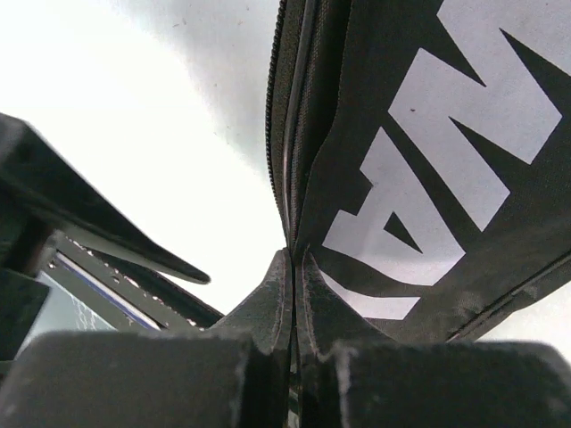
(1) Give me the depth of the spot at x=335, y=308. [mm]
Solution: 89 mm
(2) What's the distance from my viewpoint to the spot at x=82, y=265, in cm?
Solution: 48.6 cm
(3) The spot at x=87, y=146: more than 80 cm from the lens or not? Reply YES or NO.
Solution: NO
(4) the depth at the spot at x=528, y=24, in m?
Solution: 0.131 m
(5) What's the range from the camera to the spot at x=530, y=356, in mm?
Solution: 32 mm
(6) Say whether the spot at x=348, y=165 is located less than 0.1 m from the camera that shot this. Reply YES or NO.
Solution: NO
